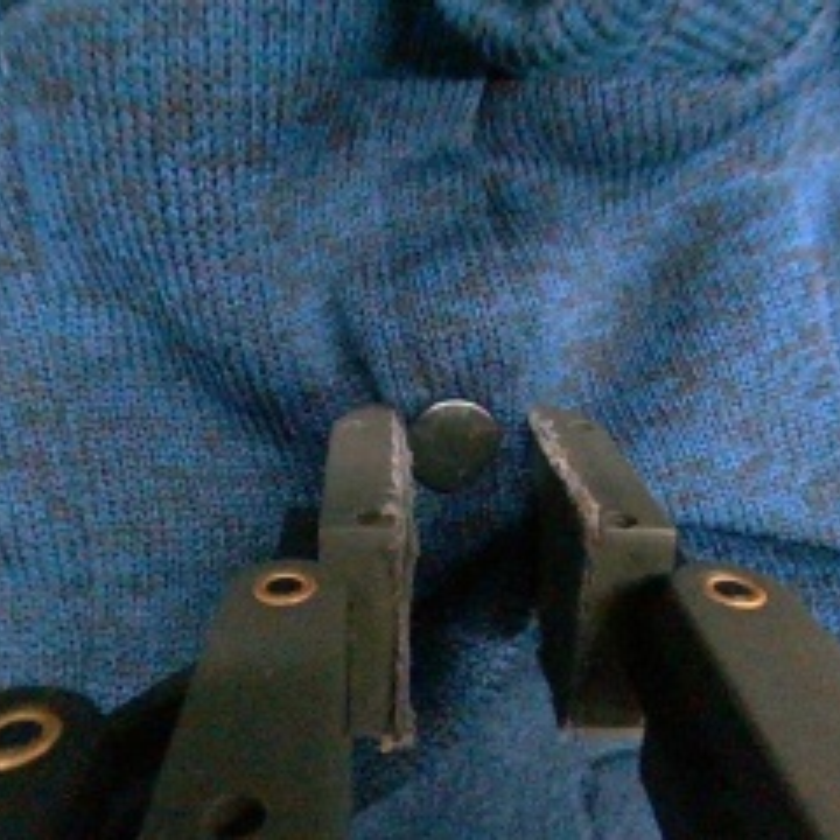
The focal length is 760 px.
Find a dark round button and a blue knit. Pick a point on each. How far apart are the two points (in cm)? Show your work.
Dark round button: pixel (456, 442), depth: about 9.8 cm
Blue knit: pixel (89, 264), depth: about 9.2 cm
Offset in the image plane: about 5.0 cm
Depth offset = 9.8 - 9.2 = 0.6 cm
Total distance = sqrt(offset in the image plane^2 + depth offset^2) = sqrt(5.0^2 + 0.6^2) = 5.0 cm
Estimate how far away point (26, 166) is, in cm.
9.0
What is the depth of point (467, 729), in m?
0.097
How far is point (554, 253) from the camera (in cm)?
9.9
